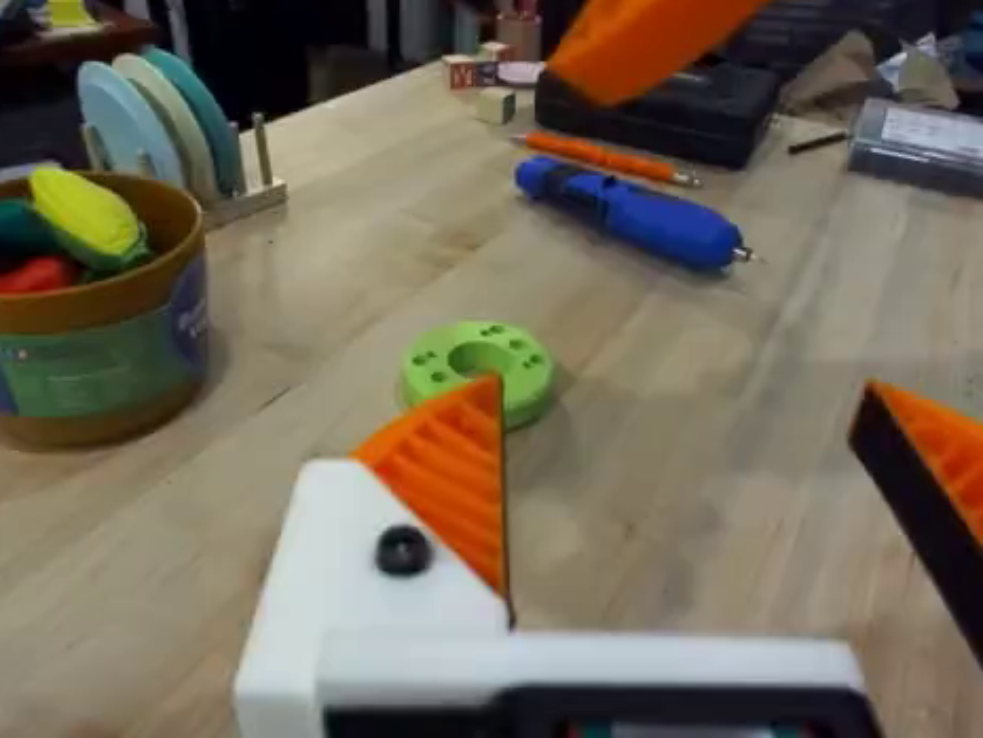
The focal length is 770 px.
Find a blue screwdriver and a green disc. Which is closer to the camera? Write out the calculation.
Blue screwdriver: at (658, 220), depth ~ 58.5 cm
Green disc: at (474, 347), depth ~ 46.6 cm
Compare the depths: 46.6 < 58.5
Closer to the camera: green disc
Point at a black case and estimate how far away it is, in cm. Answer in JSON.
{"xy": [700, 121], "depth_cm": 75.3}
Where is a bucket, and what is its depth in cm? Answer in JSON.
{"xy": [75, 360], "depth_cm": 36.0}
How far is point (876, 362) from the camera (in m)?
0.512
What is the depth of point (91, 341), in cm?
35.8
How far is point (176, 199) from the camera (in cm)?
42.9
